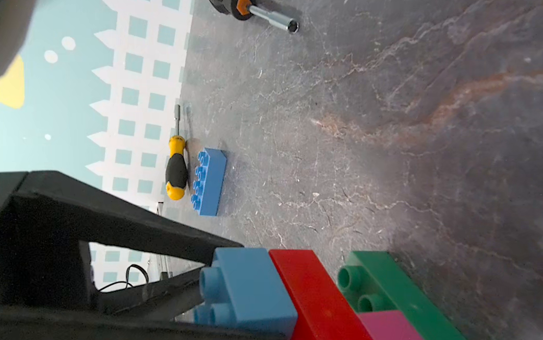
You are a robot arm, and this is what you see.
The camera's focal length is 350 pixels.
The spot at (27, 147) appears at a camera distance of 69.0 cm.
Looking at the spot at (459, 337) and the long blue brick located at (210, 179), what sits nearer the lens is the spot at (459, 337).
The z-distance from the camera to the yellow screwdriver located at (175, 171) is 54.0 cm.
